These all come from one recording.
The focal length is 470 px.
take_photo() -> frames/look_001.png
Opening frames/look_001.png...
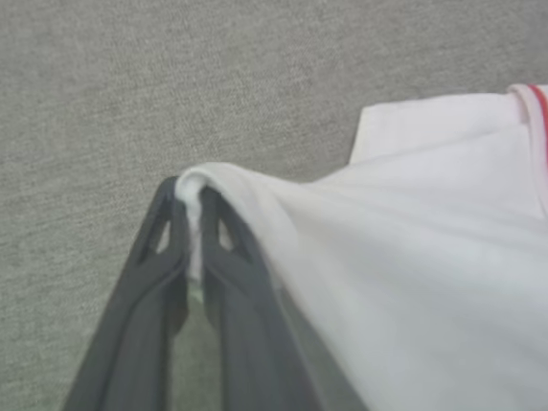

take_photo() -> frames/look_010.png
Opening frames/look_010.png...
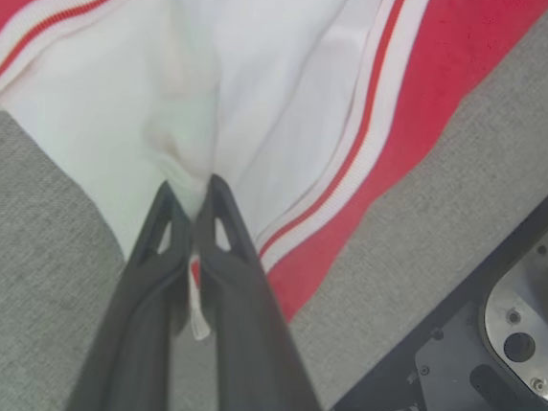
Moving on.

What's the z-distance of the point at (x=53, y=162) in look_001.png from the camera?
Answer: 154 mm.
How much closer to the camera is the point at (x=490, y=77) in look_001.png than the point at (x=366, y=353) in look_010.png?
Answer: 41 mm.
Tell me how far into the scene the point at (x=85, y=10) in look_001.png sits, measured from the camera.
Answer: 188 mm.
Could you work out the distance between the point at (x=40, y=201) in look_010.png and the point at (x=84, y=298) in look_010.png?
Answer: 42 mm.
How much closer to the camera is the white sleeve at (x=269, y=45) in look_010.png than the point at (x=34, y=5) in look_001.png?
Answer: 32 mm.
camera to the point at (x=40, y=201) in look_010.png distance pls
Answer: 173 mm.
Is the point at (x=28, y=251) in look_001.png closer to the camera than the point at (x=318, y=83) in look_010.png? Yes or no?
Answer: Yes.
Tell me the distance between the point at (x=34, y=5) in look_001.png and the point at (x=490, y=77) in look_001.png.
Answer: 190 mm.
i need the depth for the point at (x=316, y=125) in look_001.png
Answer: 165 mm.
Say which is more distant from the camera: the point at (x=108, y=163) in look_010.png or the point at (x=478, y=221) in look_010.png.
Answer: The point at (x=478, y=221) in look_010.png.
